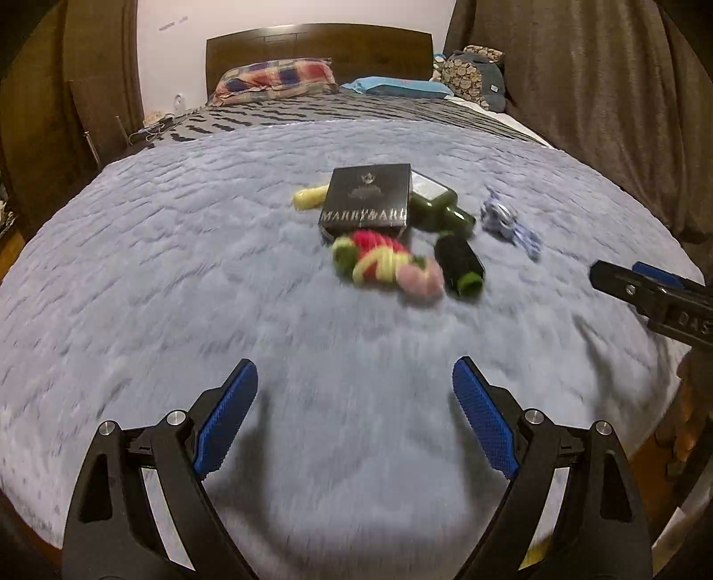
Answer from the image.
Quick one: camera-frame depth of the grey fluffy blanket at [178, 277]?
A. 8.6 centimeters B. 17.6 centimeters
B. 17.6 centimeters
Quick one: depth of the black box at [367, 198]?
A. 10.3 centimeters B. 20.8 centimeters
B. 20.8 centimeters
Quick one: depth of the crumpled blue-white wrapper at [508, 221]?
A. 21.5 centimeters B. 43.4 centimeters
A. 21.5 centimeters
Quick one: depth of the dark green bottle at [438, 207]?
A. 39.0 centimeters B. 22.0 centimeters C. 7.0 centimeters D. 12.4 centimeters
B. 22.0 centimeters
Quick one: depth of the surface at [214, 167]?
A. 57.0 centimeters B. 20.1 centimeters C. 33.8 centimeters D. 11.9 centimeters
C. 33.8 centimeters
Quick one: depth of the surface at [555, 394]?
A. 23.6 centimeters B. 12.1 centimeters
B. 12.1 centimeters
